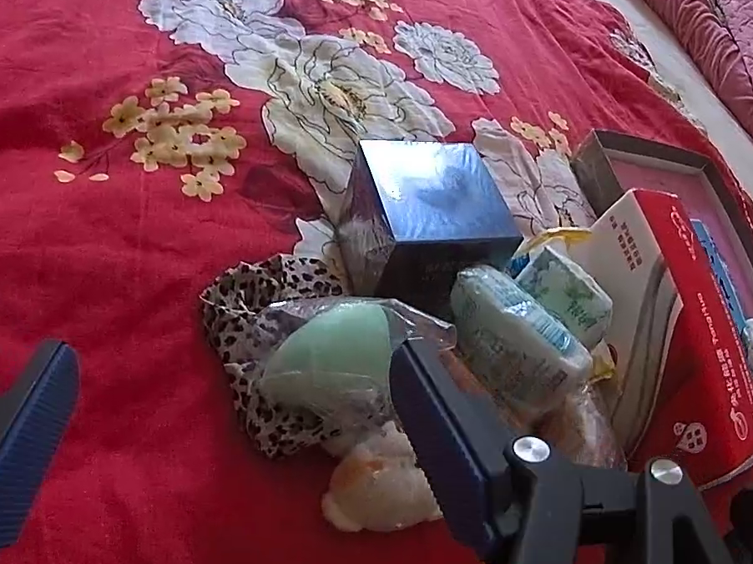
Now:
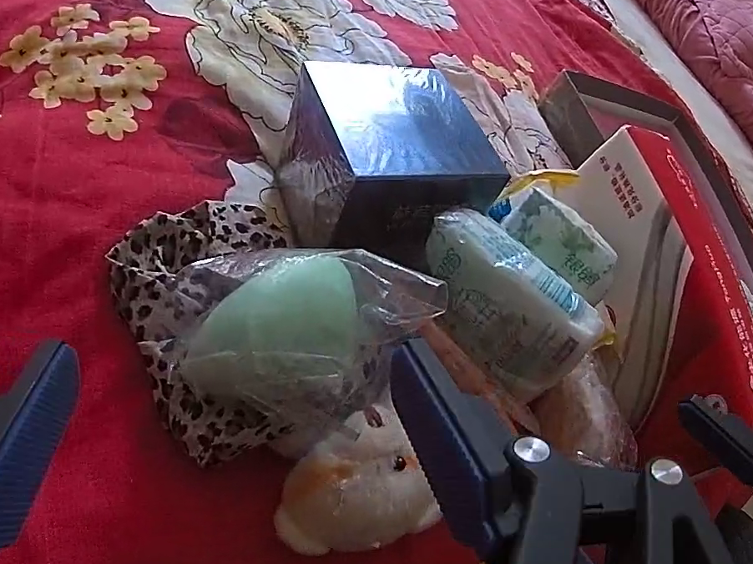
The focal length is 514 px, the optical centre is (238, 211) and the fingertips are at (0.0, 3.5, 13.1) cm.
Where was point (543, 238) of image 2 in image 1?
[549, 288]
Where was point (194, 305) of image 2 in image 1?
[268, 337]
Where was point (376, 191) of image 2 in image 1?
[412, 252]
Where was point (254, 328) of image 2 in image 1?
[314, 355]
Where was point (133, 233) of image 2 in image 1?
[221, 279]
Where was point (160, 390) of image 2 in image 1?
[240, 400]
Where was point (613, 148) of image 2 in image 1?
[620, 208]
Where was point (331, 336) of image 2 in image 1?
[370, 362]
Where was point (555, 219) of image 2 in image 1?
[561, 273]
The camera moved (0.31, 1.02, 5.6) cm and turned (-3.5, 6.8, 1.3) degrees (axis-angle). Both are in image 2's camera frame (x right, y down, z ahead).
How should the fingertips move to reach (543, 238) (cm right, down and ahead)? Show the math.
In image 1: (549, 288)
Lens distortion: too large to triangulate
Estimated depth ≈ 19.2 cm
Right of the camera ≈ 13.0 cm
Down from the camera ≈ 1.2 cm
Offset = (right, down, depth) - fingertips = (13.0, 1.2, 19.2) - (0.0, 3.5, 13.1) = (13.0, -2.3, 6.1) cm
Between the fingers? no
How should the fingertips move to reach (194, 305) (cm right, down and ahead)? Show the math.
In image 1: (268, 337)
Lens distortion: too large to triangulate
Estimated depth ≈ 18.4 cm
Right of the camera = (x - centre x) · depth / focal length = (194 - 238) · 18.4 / 514 = -1.6 cm
Down from the camera = (y - centre y) · depth / focal length = (305 - 211) · 18.4 / 514 = 3.4 cm
Offset = (right, down, depth) - fingertips = (-1.6, 3.4, 18.4) - (0.0, 3.5, 13.1) = (-1.6, -0.1, 5.3) cm
Between the fingers? no
